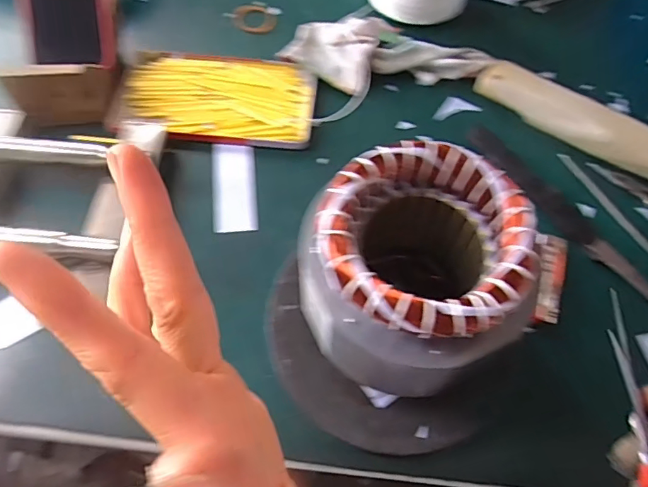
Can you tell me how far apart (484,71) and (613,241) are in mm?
214

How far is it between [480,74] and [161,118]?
336mm

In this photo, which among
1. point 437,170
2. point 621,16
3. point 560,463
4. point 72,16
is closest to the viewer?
point 437,170

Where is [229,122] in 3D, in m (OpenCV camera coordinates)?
(-0.095, -0.122, 0.502)

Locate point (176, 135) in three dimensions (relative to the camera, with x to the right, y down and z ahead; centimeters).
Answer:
(-14.3, -10.5, 48.1)

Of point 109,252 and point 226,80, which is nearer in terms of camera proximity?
point 109,252

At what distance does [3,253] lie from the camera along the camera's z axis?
0.398 feet

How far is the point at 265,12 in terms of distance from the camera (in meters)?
0.597

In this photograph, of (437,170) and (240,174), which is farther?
(240,174)

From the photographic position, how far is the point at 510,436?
1.204ft

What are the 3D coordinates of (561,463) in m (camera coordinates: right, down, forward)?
(0.175, 0.162, 0.363)

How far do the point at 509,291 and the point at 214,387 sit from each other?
18.3cm

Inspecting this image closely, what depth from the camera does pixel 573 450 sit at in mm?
370

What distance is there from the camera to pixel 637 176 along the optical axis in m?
0.486

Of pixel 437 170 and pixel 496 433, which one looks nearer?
pixel 437 170

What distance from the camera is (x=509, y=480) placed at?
0.350 metres

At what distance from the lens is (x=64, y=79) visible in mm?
470

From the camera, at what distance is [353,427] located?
36.1 centimetres

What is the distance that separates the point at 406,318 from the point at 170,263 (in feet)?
0.498

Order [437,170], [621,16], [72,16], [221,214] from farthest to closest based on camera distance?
[621,16]
[72,16]
[221,214]
[437,170]

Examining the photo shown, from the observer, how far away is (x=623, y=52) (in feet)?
2.013

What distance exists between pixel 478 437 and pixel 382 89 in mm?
360

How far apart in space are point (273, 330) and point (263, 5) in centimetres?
41.5
